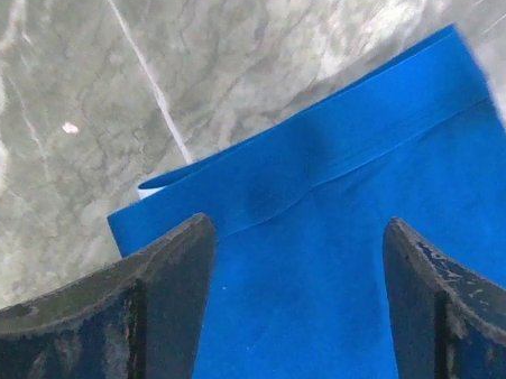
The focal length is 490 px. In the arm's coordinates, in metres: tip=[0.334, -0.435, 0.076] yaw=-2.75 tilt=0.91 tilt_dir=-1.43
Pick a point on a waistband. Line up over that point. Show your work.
Waistband: at (242, 185)
Spot straight below the gripper: (262, 207)
Offset right in the image ≈ -0.008 m
Offset up in the image ≈ 0.009 m
Image right, in the arm's axes = (cos(yaw), sin(yaw)) = (cos(-2.75), sin(-2.75)) = (-0.924, -0.382)
Image up, in the arm's axes = (-sin(yaw), cos(yaw)) = (0.382, -0.924)
Move = offset right × image right + offset up × image up = -0.008 × (-0.924, -0.382) + 0.009 × (0.382, -0.924) = (0.011, -0.005) m
New position = tip + move = (0.334, -0.435) + (0.011, -0.005) = (0.345, -0.440) m
Length of the move = √(0.011² + (-0.005)²) = 0.012 m
Lined up already (within 0.02 m)? 0.012 < 0.02, so yes
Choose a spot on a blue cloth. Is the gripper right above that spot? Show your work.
Blue cloth: at (395, 149)
Spot straight below the gripper: (262, 207)
Offset right in the image ≈ 0.057 m
Offset up in the image ≈ 0.024 m
Image right, in the arm's axes = (cos(yaw), sin(yaw)) = (cos(-2.75), sin(-2.75)) = (-0.924, -0.382)
Image up, in the arm's axes = (-sin(yaw), cos(yaw)) = (0.382, -0.924)
Move = offset right × image right + offset up × image up = 0.057 × (-0.924, -0.382) + 0.024 × (0.382, -0.924) = (-0.044, -0.044) m
New position = tip + move = (0.334, -0.435) + (-0.044, -0.044) = (0.290, -0.479) m
Length of the move = √((-0.044)² + (-0.044)²) = 0.062 m
Lined up (within 0.02 m)? 0.062 ≥ 0.02, so no
